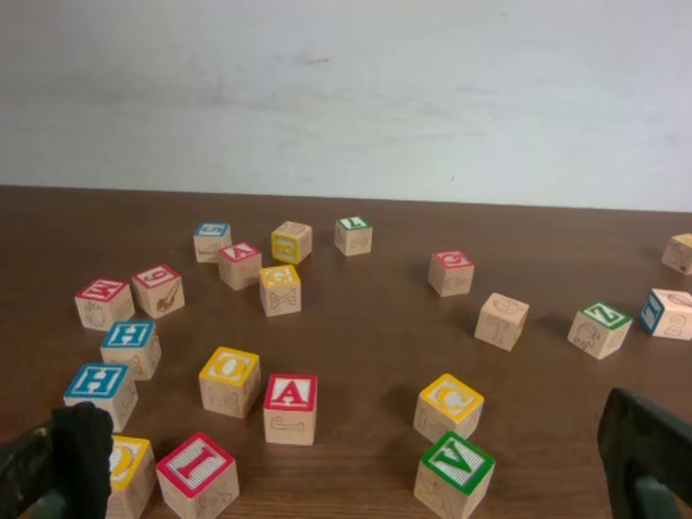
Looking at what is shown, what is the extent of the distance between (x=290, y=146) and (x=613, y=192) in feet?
1.415

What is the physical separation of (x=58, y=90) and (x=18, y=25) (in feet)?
0.247

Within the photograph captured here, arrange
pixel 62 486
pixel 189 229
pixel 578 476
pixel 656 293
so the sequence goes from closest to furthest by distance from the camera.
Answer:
1. pixel 62 486
2. pixel 578 476
3. pixel 656 293
4. pixel 189 229

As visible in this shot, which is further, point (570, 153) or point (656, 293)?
point (570, 153)

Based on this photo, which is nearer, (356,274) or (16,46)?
(356,274)

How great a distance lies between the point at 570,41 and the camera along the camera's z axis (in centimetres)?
53.2

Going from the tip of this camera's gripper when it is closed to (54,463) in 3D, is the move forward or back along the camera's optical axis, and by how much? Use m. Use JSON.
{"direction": "back", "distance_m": 0.022}

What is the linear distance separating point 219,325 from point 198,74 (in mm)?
326

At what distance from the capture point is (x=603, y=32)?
528mm

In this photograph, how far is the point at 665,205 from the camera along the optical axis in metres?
0.634

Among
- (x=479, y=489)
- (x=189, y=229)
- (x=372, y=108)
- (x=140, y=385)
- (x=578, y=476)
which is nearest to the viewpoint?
(x=479, y=489)

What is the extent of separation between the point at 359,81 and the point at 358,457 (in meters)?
0.428

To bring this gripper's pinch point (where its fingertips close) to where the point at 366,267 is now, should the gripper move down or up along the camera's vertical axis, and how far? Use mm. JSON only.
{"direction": "up", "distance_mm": 26}

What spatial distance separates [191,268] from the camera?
0.464 metres

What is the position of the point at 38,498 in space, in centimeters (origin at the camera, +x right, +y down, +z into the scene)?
(-4.7, 3.6, 7.0)

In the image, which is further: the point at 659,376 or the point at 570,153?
the point at 570,153

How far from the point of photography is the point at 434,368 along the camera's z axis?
1.168ft

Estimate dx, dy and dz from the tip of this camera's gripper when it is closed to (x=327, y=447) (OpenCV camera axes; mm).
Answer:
(-9, 83, 195)

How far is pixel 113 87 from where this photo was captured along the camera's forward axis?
55.9 centimetres

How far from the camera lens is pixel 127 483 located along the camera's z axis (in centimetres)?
23.1

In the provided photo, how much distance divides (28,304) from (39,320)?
0.031 metres

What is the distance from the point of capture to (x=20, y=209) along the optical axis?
562mm

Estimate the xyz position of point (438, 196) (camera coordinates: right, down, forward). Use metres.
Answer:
(0.124, -0.084, 0.629)

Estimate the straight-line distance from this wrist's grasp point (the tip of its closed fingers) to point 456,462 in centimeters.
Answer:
18.2

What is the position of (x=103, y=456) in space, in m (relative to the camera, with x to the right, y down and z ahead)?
(-0.044, 0.036, 0.084)

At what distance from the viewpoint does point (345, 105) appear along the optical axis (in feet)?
1.868

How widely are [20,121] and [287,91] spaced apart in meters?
0.342
